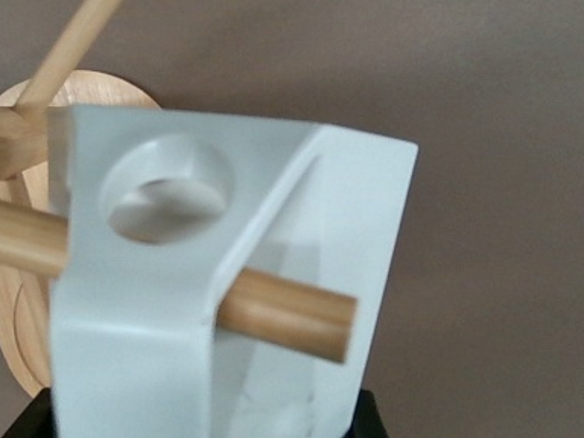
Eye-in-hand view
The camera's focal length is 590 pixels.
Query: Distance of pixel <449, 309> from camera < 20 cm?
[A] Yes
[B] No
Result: [B] No
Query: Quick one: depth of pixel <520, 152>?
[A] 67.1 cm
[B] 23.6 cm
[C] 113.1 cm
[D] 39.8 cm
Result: [D] 39.8 cm
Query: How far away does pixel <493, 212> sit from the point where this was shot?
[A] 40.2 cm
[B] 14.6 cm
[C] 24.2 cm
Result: [A] 40.2 cm
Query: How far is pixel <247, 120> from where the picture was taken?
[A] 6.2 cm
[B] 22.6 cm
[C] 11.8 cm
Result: [C] 11.8 cm
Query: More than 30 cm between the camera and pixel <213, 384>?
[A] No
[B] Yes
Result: [A] No
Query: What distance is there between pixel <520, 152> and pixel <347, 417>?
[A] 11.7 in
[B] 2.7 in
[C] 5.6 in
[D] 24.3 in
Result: [A] 11.7 in
